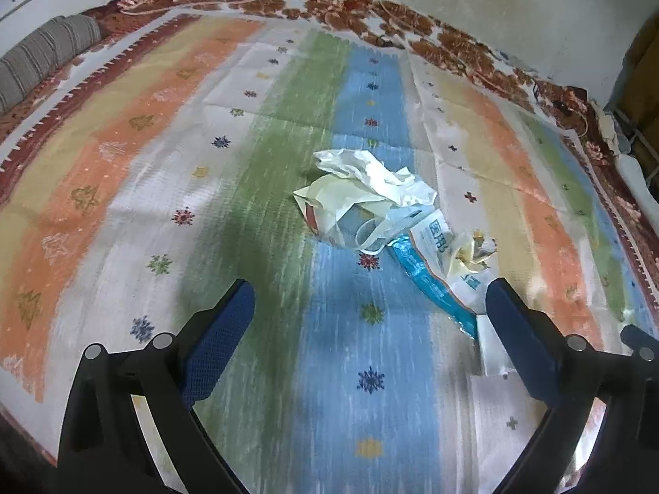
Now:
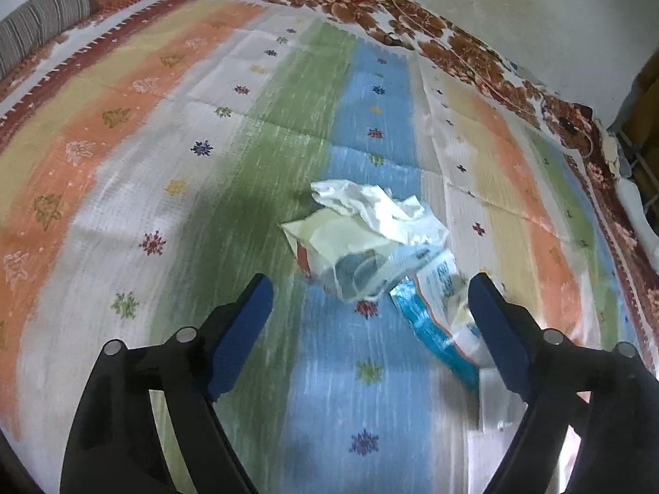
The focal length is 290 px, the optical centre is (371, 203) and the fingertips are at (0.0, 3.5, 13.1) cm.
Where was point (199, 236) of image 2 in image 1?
[223, 208]
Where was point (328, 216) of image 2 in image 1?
[329, 179]
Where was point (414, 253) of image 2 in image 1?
[408, 215]
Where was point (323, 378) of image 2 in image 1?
[331, 318]
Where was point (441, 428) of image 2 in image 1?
[444, 369]
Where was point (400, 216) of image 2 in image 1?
[393, 181]
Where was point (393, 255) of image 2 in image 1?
[389, 216]
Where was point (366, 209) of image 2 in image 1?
[360, 171]
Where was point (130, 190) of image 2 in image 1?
[161, 176]
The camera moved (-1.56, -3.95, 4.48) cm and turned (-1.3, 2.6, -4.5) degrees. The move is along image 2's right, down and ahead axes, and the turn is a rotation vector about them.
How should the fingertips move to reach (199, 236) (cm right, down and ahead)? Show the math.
Same point in image 1: (223, 208)
Lens distortion: too large to triangulate
Depth: about 20.4 cm
Right of the camera: about -13.9 cm
Down from the camera: about 2.6 cm
Offset = (right, down, depth) - fingertips = (-13.9, 2.6, 20.4) - (0.0, 3.5, 13.1) = (-13.9, -0.9, 7.3) cm
Between the fingers? no
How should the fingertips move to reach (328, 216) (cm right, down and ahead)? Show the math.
Same point in image 1: (329, 179)
Lens distortion: small
Corrected for the turn = (329, 179) rotated by (1.3, -2.6, 4.5) degrees = (318, 168)
Disparity in y = 168 - 216 = -48 px
Pixels from centre = 168 - 203 = -35 px
Depth = (focal length * move down - pixels from centre * move ahead) / disparity = (290 * (-3.95) - (-35) * 4.48) / (-48) = (-1145.5 - (-156.8)) / (-48) = -988.7 / (-48) = 20.6 cm
Right of the camera = (x - centre x) * depth / focal length = (328 - 371) * 20.6 / 290 = -3.1 cm
Down from the camera = (y - centre y) * depth / focal length = (216 - 203) * 20.6 / 290 = 0.9 cm
Offset = (right, down, depth) - fingertips = (-3.1, 0.9, 20.6) - (0.0, 3.5, 13.1) = (-3.1, -2.6, 7.5) cm
Between the fingers? no
